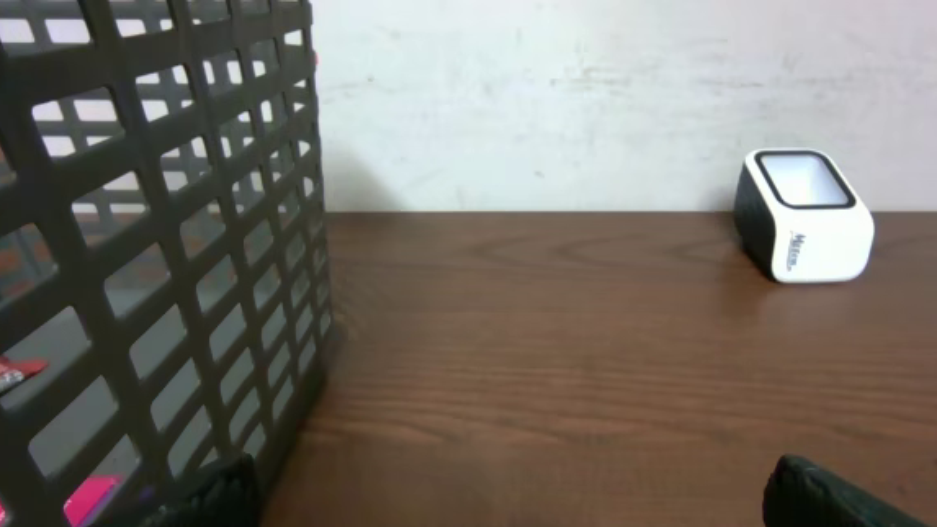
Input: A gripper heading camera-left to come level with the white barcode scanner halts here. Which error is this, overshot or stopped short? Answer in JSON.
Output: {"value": "overshot"}
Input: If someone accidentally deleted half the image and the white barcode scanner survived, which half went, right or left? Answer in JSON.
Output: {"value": "left"}
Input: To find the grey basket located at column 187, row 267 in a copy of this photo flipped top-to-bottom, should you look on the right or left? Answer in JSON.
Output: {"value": "left"}
